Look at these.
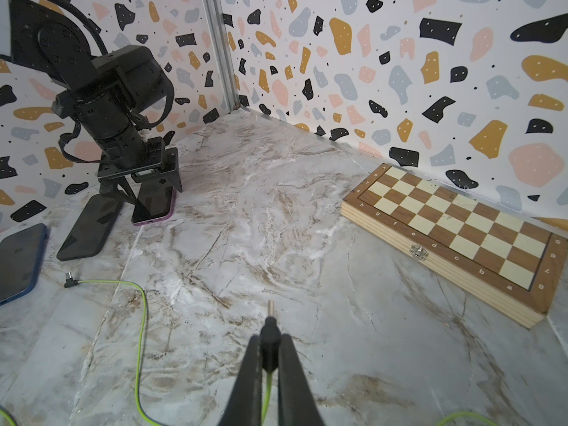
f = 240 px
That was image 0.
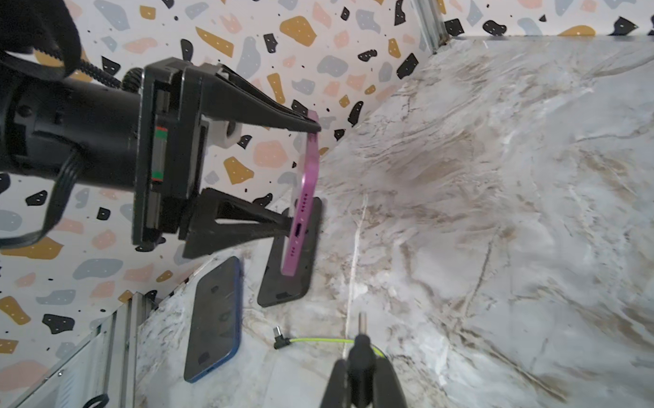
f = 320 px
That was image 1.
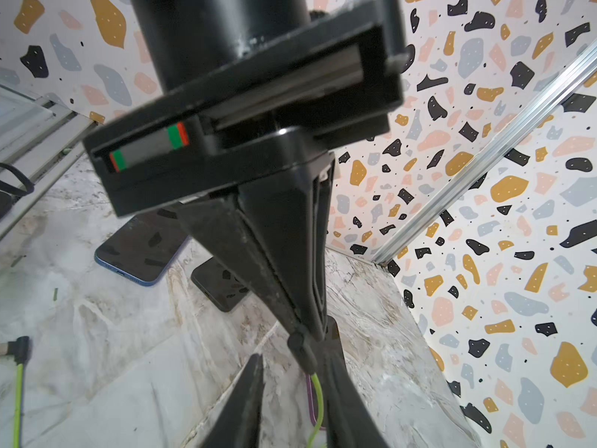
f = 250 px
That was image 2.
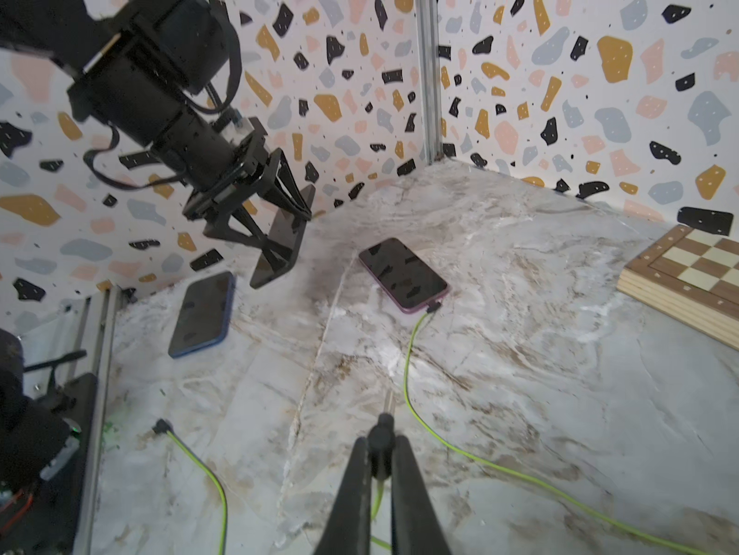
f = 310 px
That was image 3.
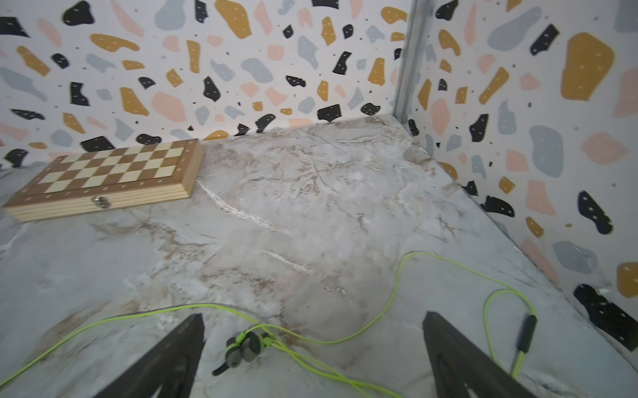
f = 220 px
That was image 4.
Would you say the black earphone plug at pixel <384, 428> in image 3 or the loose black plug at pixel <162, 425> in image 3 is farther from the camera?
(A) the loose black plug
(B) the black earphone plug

(A) the loose black plug

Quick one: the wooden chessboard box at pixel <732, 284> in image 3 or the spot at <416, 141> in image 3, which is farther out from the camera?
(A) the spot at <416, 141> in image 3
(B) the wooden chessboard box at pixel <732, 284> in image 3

(A) the spot at <416, 141> in image 3

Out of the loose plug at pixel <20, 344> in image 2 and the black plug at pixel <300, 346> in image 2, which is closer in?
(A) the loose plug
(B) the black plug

(B) the black plug

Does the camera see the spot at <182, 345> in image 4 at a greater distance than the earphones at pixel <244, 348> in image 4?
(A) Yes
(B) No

(B) No

